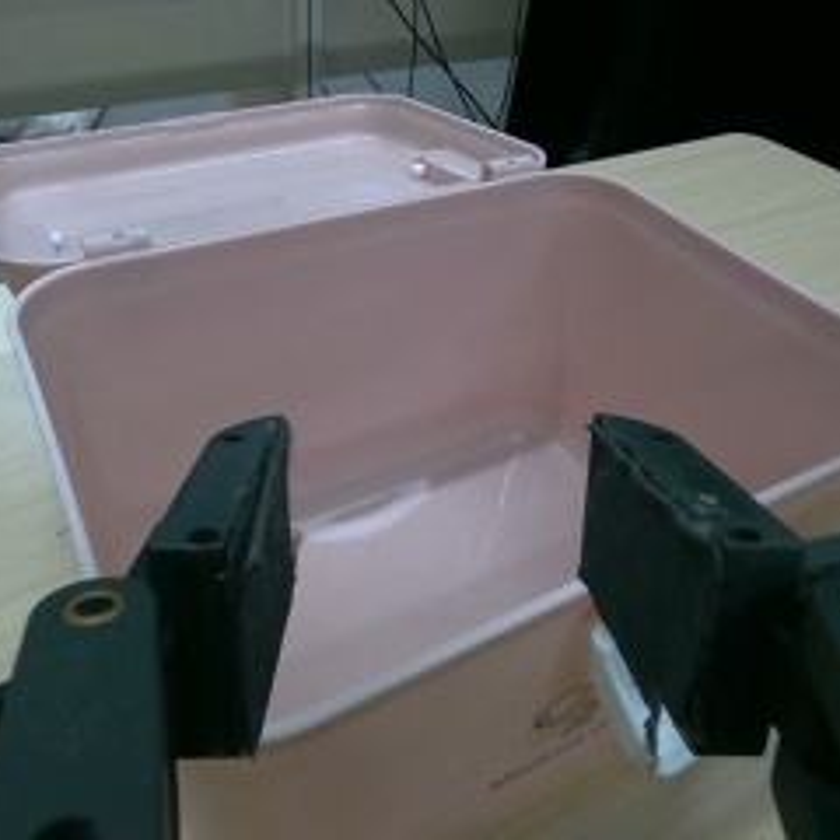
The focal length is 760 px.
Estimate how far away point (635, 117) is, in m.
1.393
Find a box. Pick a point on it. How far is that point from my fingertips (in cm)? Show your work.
Where the fingertips would meet: at (441, 470), depth: about 11.4 cm
Box: at (435, 323), depth: about 30.6 cm
Ahead = object depth - fingertip depth = 30.6 - 11.4 = 19.2 cm
Right of the fingertips: about 1.4 cm
Down from the fingertips: about -4.7 cm
Distance = sqrt(ahead^2 + right^2 + down^2) = sqrt(19.2^2 + 1.4^2 + (-4.7)^2) = 19.8 cm
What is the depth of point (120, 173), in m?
0.373
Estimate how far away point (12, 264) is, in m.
0.237
